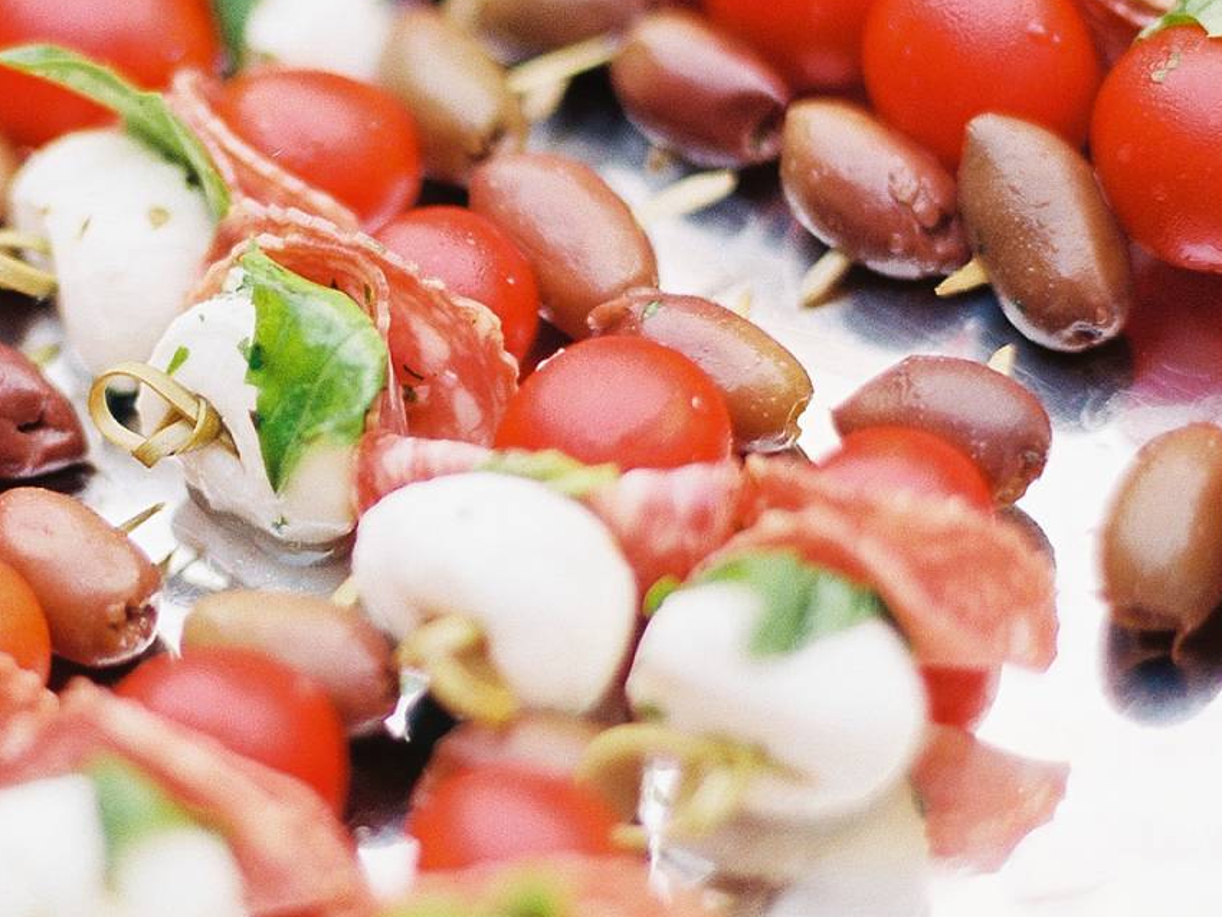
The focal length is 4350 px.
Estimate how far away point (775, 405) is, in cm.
40.4
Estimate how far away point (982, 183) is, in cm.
41.6
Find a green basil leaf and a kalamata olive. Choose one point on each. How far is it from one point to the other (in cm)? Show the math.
Green basil leaf: at (125, 110), depth: about 41.4 cm
Kalamata olive: at (1042, 235), depth: about 41.1 cm
Offset across the image: about 8.8 cm
Depth offset = 41.4 - 41.1 = 0.3 cm
Total distance = sqrt(offset across the image^2 + depth offset^2) = sqrt(8.8^2 + 0.3^2) = 8.8 cm
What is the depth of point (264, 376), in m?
0.391
